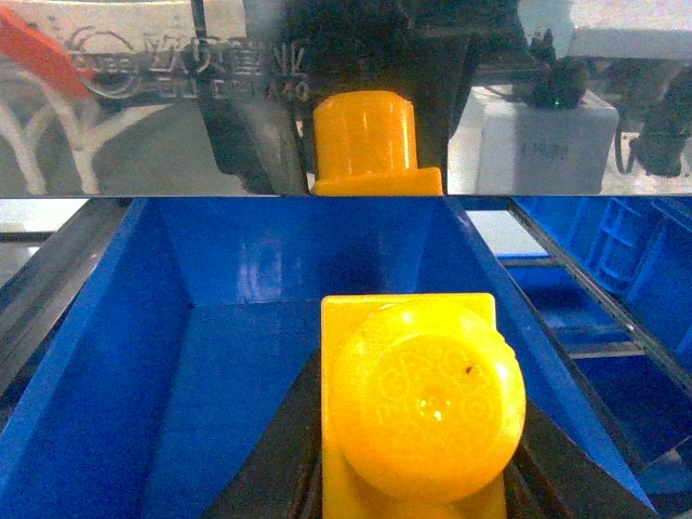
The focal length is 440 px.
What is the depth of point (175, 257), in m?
0.530
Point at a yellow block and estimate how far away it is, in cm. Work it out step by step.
Location: (421, 401)
Opposite edges: (321, 406), (526, 406)
Span in the image = 526 - 321 = 205 px
Real span ≈ 3.1 cm
Depth = focal length * real span / span in the image = 440 * 3.1 / 205 = 6.7 cm
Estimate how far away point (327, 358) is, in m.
0.076
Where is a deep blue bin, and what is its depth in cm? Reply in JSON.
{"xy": [215, 357], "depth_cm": 52.5}
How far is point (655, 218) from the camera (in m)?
0.578
